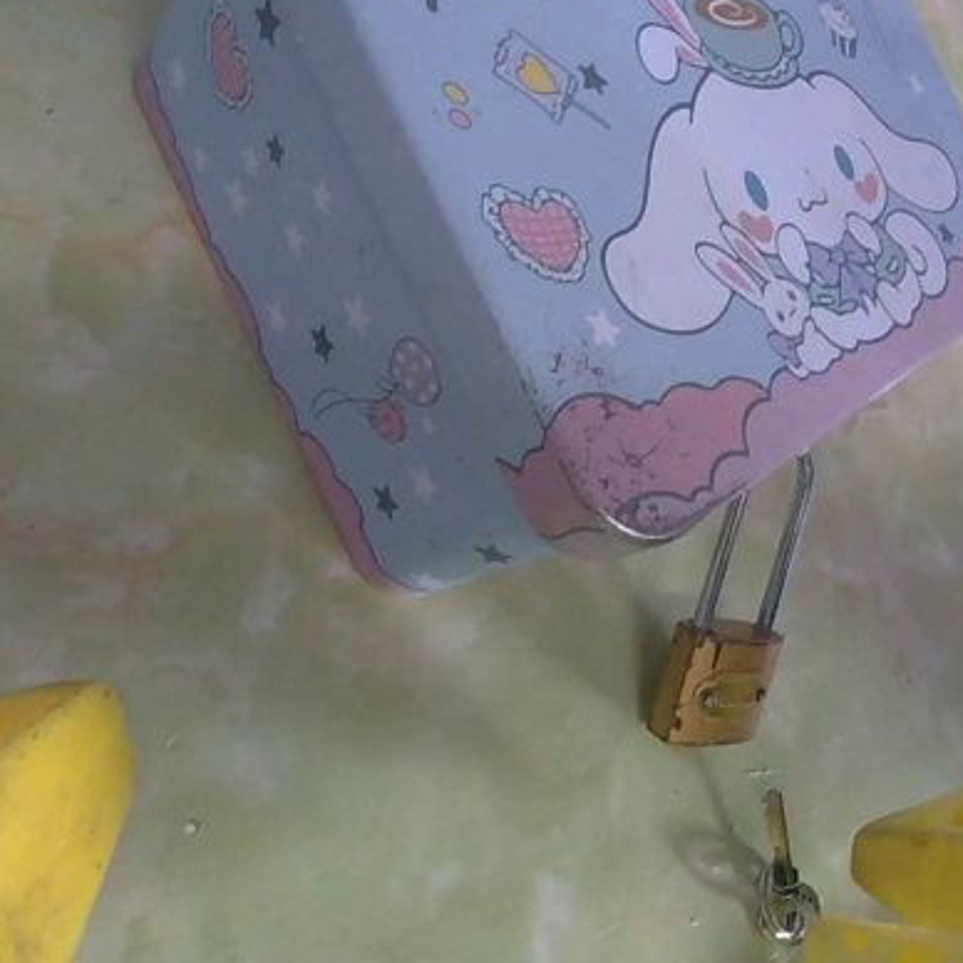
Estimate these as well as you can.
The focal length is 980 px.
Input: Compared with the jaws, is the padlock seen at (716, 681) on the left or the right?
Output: Right.
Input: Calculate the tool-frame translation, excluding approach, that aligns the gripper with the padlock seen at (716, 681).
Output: Right by 1.0 inches, down by 3.7 inches.
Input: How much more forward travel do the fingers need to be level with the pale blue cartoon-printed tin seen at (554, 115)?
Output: 3.5 inches.
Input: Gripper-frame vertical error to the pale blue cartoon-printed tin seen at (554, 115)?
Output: Up by 1.2 inches.
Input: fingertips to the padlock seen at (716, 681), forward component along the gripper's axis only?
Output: 3.4 inches.
